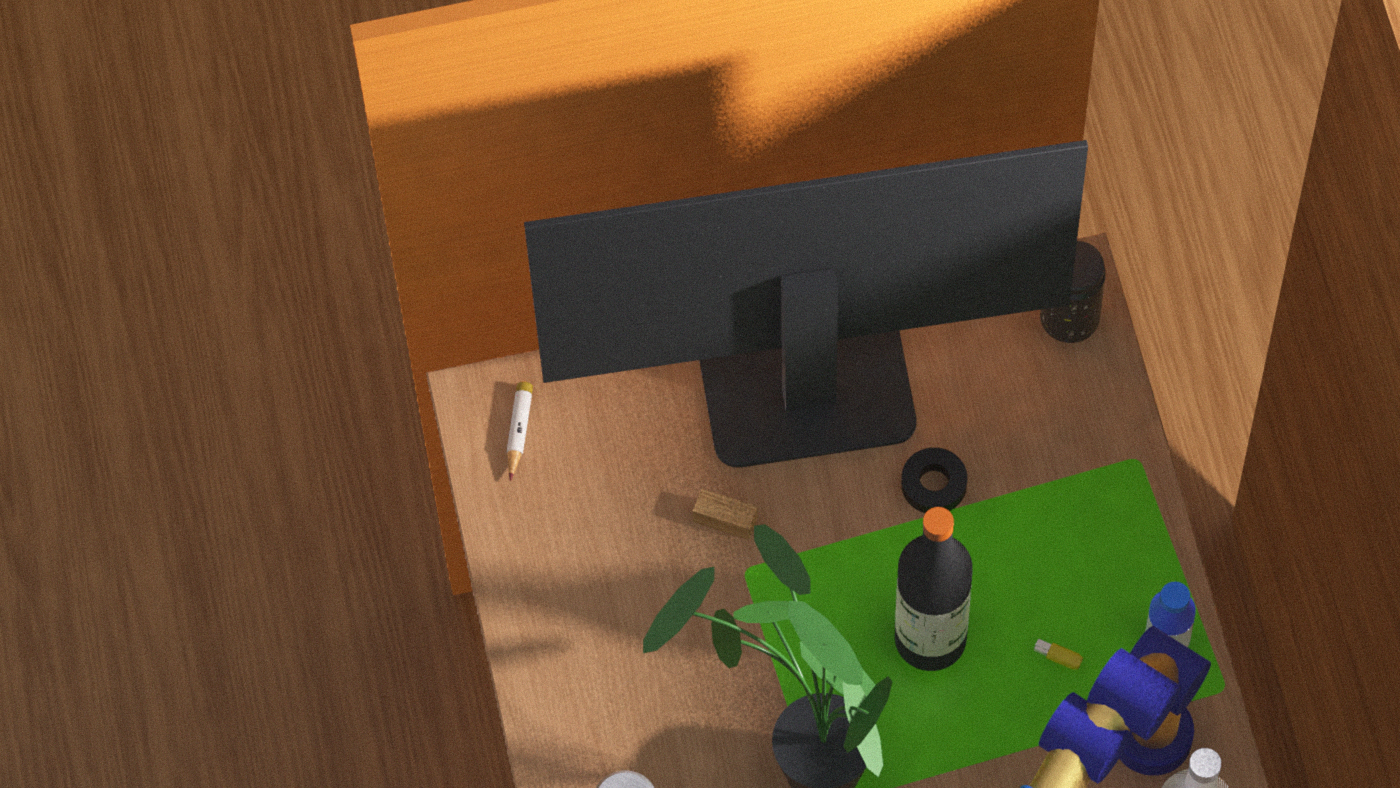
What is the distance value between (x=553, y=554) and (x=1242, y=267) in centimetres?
149.1

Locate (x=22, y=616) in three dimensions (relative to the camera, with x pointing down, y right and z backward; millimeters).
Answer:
(286, -870, -5736)

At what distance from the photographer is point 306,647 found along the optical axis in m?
5.71

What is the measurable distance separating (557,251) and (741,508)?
1.408ft

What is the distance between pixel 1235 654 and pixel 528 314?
1.14 meters

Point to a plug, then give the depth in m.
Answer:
(1059, 654), 4.683 m

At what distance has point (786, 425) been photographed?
4808mm

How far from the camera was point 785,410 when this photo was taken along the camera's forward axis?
4.82 meters

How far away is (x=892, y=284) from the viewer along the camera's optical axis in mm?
4642

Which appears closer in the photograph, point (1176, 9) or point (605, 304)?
point (605, 304)

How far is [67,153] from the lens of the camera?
237.39 inches

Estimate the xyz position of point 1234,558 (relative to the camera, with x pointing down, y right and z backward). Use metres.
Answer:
(0.211, 0.686, -5.735)

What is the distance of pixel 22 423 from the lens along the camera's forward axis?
230.52 inches

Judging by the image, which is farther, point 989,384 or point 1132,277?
point 1132,277

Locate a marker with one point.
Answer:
[518, 425]

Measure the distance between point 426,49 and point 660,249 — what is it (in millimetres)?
312

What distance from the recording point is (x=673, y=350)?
4.70 meters

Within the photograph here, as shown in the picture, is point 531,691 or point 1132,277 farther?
point 1132,277

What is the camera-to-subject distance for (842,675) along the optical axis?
14.205 feet
